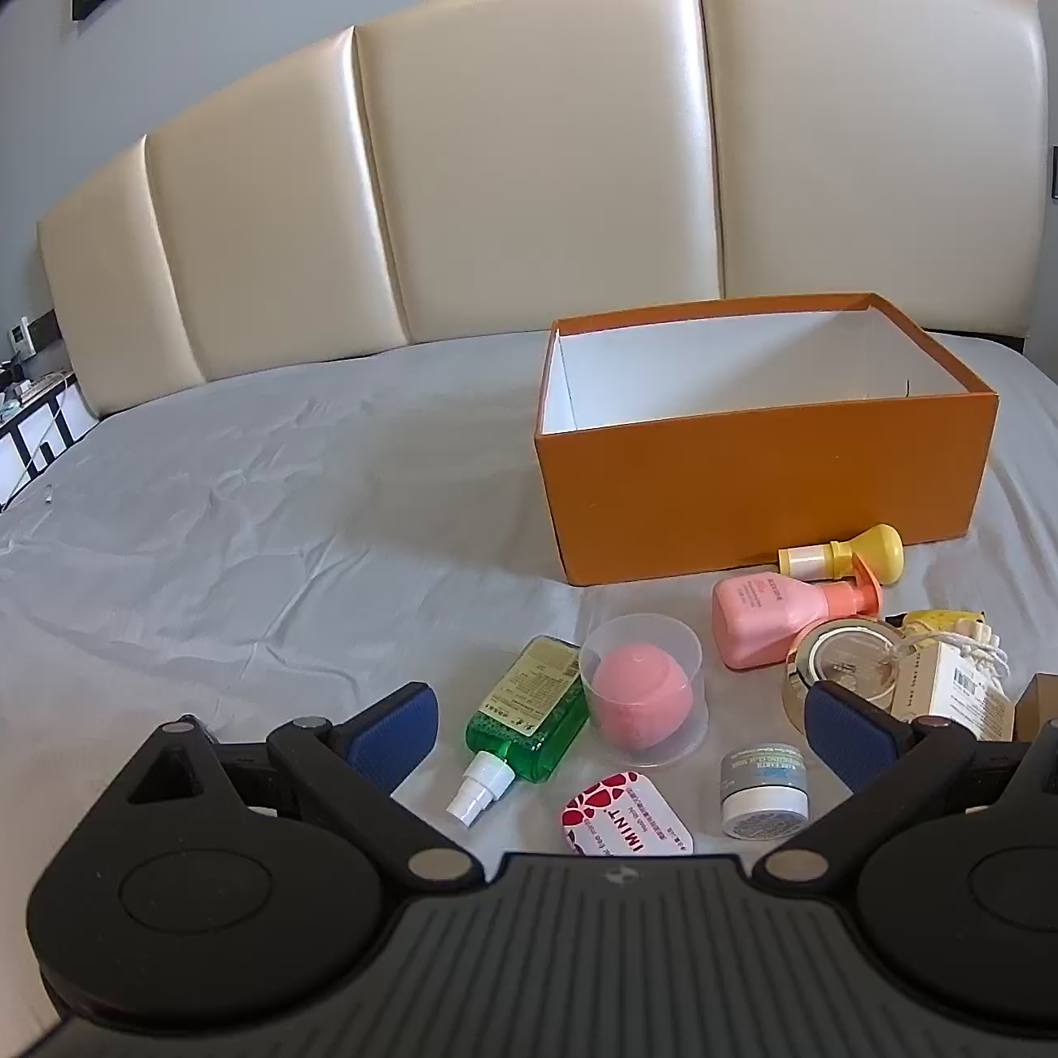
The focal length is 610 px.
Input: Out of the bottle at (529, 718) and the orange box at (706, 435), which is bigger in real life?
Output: the orange box
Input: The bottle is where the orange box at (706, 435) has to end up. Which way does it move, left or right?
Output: left
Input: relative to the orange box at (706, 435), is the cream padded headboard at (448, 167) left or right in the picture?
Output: left
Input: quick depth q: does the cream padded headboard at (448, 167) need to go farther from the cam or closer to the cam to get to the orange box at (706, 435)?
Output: closer
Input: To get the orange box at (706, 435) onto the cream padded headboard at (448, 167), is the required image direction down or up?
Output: up
